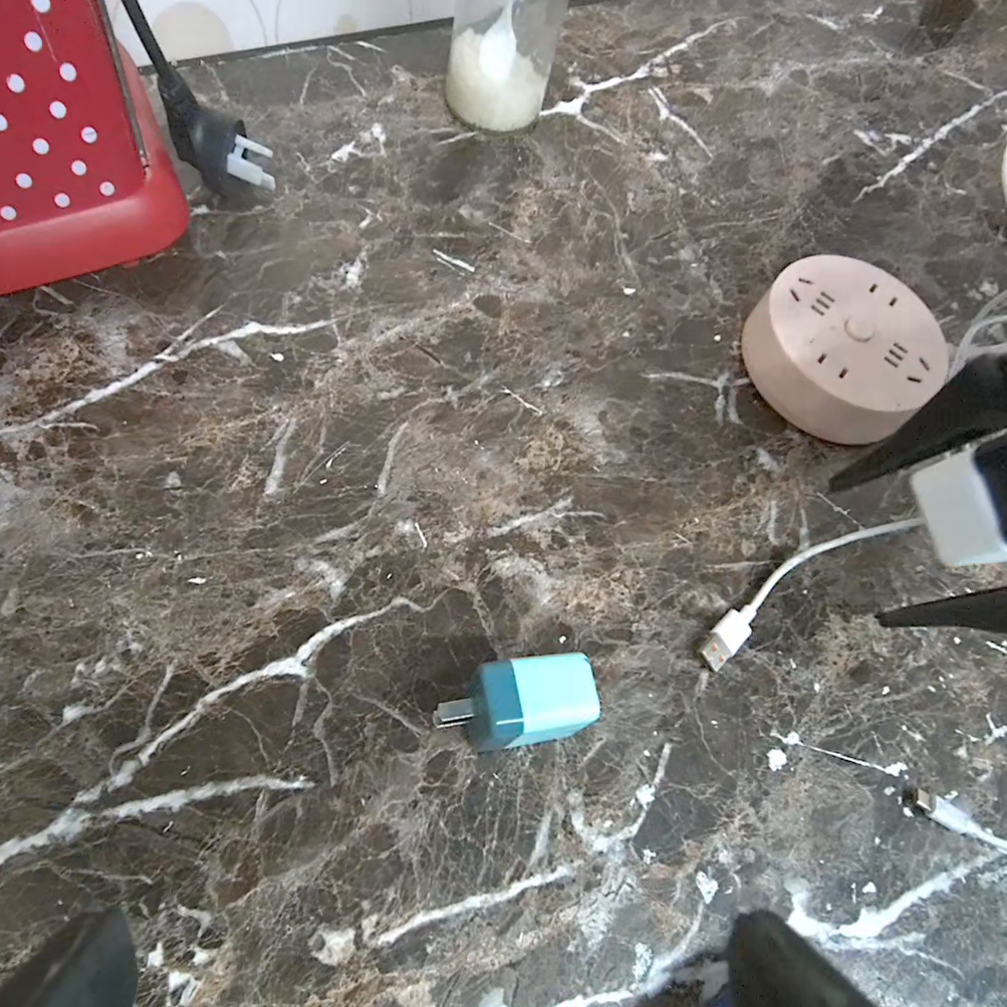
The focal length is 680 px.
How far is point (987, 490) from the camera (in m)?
0.196
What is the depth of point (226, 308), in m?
0.360
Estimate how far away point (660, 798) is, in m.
0.287
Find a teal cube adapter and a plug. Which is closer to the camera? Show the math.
Teal cube adapter: pixel (531, 699), depth ~ 25.5 cm
Plug: pixel (210, 139), depth ~ 35.9 cm
Depths: 25.5 < 35.9
Closer: teal cube adapter
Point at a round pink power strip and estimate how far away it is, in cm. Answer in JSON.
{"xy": [846, 355], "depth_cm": 35.6}
